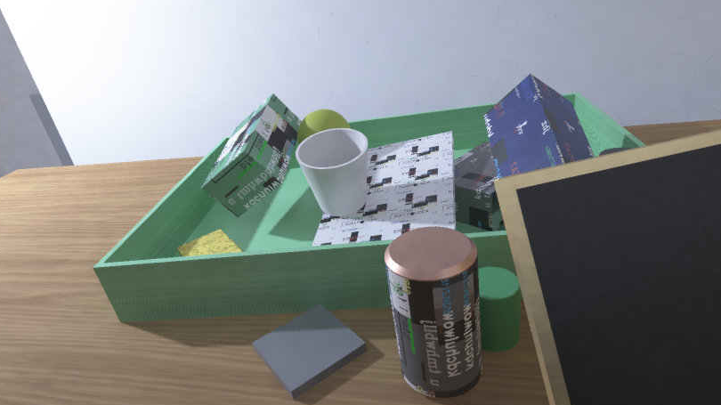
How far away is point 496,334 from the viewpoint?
0.39 meters

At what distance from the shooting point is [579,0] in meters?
0.86

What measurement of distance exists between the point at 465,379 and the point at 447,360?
2.9cm

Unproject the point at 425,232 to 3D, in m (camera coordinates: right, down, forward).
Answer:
(0.049, 0.023, 0.350)

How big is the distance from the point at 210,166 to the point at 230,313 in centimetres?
33.3

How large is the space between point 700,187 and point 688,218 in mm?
21

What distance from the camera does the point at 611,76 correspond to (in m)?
0.91

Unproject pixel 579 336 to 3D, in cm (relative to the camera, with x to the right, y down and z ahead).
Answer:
(12.9, 7.9, 27.5)

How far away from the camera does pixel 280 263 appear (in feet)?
1.48

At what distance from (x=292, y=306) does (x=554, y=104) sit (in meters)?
0.36

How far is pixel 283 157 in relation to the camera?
0.63 meters

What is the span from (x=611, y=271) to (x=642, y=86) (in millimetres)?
782

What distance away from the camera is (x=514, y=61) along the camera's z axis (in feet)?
3.06

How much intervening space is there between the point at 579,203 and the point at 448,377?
0.523 ft

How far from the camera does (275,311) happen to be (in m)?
0.48

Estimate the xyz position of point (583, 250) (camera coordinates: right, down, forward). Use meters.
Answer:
(0.134, 0.029, 0.281)

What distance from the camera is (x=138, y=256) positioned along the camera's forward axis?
0.54 m

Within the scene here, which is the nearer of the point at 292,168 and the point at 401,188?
the point at 401,188

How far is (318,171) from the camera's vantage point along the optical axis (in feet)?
1.65
